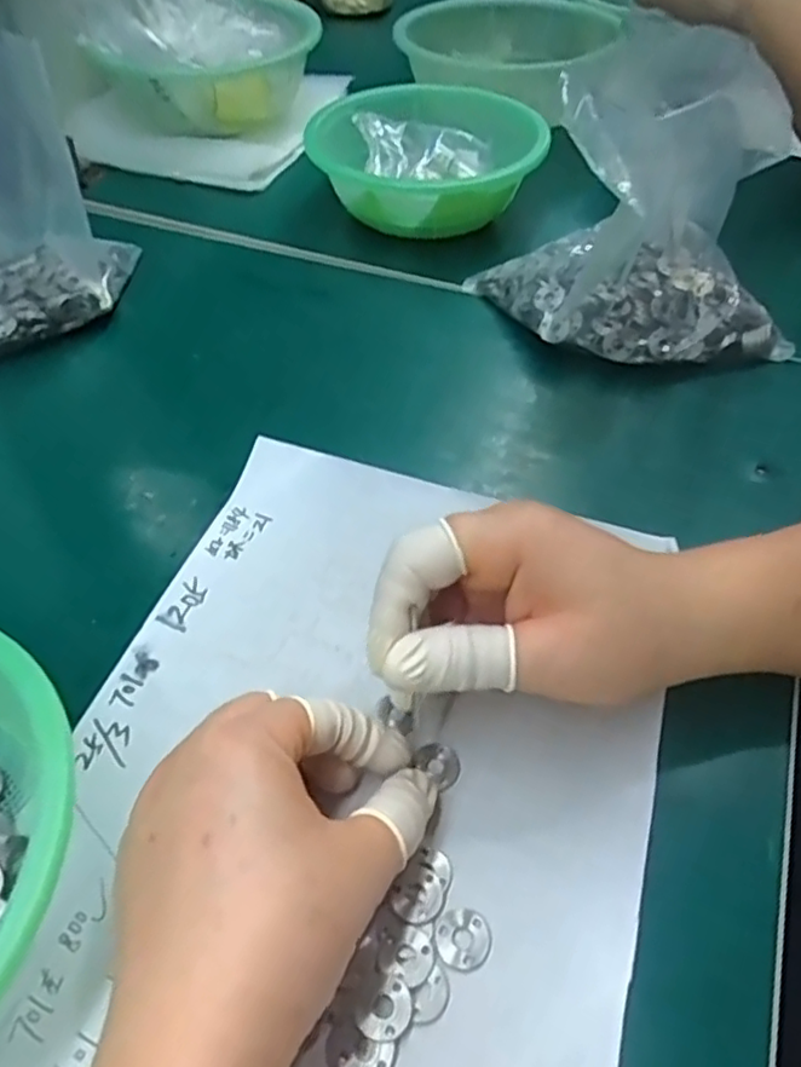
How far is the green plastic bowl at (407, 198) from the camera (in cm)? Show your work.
Opposite edges: (304, 145), (550, 145)
Physical span: about 17.4 cm
Apparent span = 550 - 304 = 246 px
Focal length: about 730 px
Depth = focal length * physical span / apparent span = 730 * 17.4 / 246 = 51.6 cm
